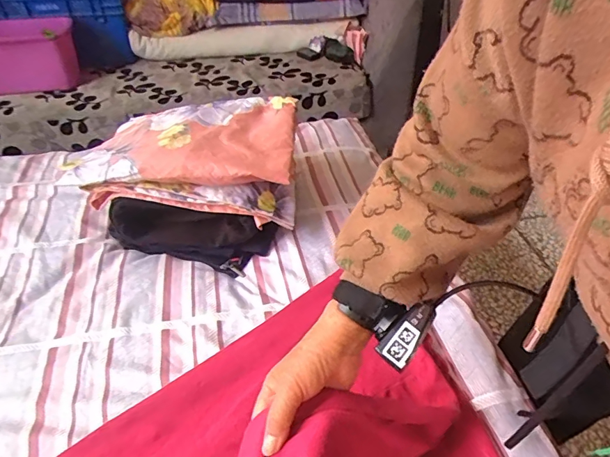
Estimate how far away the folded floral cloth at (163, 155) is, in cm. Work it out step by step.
Edge pixels: (63, 168), (293, 172)
Actual size ≈ 40.8 cm
Size in pixels = sqrt((293 - 63)^2 + (172 - 168)^2) = 230 px
Focal length ≈ 430 px
Depth = focal length * actual size / size in pixels = 430 * 40.8 / 230 = 76.3 cm
